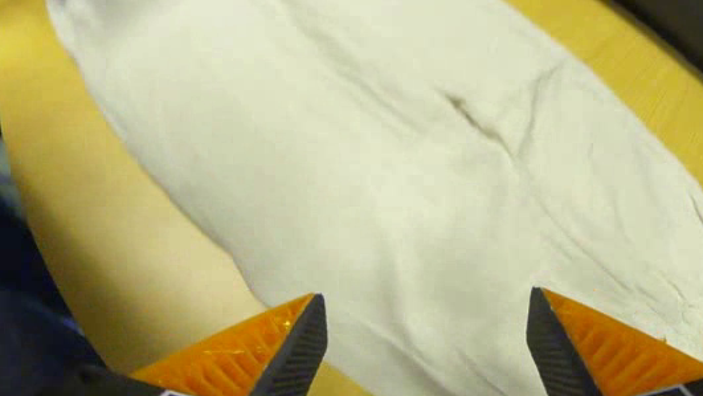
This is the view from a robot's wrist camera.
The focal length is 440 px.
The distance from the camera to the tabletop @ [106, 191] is 9.8 inches.
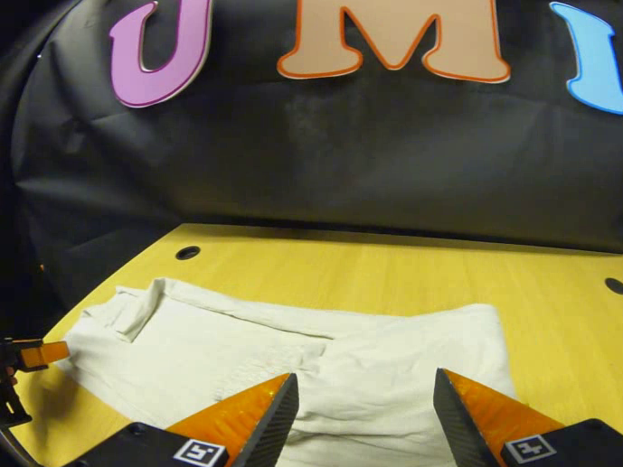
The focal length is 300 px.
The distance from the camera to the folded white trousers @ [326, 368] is 9.6 inches.
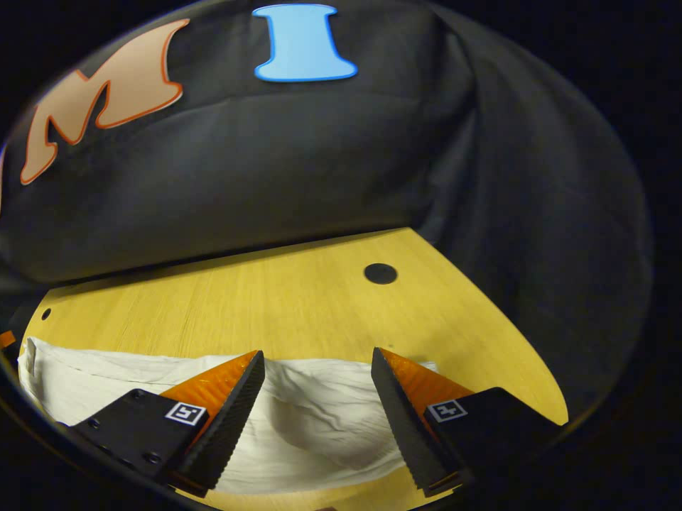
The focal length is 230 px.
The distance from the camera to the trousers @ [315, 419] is 6.3 inches.
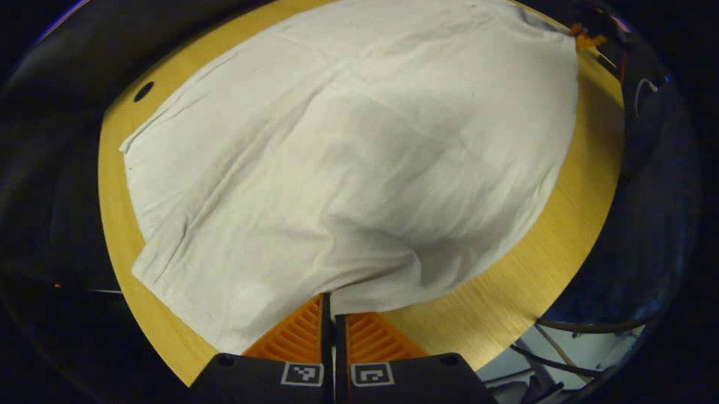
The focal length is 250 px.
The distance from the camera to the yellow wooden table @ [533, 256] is 6.0 inches.
